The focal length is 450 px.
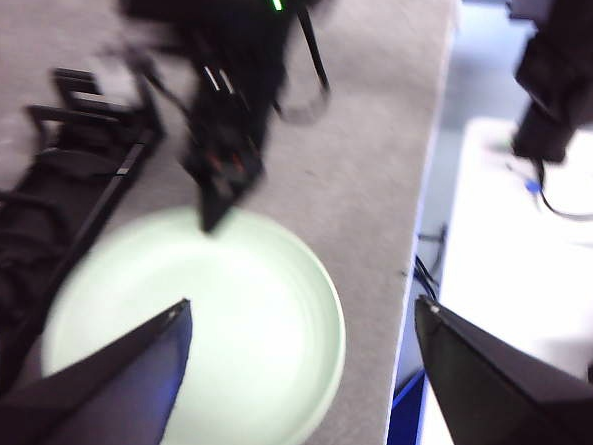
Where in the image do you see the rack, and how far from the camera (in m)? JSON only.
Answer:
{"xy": [68, 171], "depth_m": 0.508}

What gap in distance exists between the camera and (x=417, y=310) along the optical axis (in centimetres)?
13.0

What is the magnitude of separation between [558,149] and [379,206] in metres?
0.197

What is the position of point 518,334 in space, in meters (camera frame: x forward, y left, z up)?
(0.391, -0.191, -0.097)

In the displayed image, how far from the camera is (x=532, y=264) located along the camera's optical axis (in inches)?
16.94

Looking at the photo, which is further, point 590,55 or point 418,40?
point 418,40

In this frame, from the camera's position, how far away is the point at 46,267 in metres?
0.429

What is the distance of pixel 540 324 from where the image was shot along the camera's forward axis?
1.297 feet

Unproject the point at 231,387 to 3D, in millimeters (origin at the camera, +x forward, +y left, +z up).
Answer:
(348, 49, -126)

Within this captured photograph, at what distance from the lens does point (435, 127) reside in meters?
0.553

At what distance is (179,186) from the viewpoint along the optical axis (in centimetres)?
51.0

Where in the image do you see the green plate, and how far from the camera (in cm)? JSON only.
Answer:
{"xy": [248, 330], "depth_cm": 37.3}

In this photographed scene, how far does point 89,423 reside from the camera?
0.081 m

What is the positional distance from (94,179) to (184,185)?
9.7 centimetres

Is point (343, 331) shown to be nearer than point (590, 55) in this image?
Yes

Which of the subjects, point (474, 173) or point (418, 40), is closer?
point (474, 173)

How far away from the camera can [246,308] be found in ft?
1.252

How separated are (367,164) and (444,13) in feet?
1.132

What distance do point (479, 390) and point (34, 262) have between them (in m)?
0.442
